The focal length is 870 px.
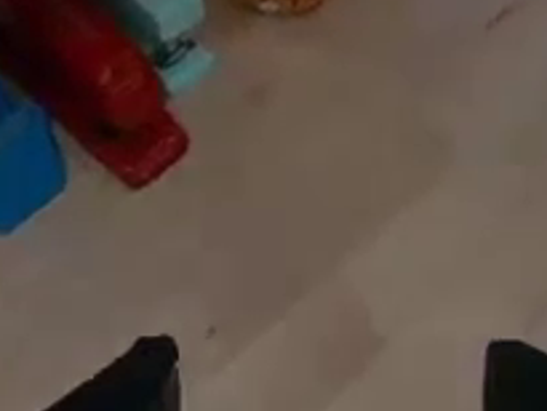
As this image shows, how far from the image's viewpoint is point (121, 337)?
1.276 ft

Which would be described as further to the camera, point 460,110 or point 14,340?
point 460,110

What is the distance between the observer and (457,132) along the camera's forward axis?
0.453m

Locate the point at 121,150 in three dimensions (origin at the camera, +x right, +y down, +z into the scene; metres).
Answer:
(-0.073, -0.026, 0.414)

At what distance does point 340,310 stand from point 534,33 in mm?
203

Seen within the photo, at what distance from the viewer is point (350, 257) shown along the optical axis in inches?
16.38

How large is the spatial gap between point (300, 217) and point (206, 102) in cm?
8.0

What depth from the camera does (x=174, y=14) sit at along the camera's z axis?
415 mm

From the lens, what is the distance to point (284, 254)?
414 millimetres

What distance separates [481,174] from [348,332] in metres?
0.112

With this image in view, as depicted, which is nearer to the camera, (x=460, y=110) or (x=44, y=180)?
(x=44, y=180)

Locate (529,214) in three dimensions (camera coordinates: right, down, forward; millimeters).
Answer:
(127, 5, 434)

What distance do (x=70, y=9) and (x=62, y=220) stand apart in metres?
0.099

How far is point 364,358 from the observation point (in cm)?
39.4

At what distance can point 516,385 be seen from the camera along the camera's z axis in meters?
0.095

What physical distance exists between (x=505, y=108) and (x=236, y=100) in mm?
143

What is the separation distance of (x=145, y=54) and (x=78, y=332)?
0.131 m

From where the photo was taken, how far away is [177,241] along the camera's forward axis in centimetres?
41.2

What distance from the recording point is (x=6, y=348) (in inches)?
15.04

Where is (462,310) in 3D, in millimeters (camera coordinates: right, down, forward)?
(89, 50, 408)
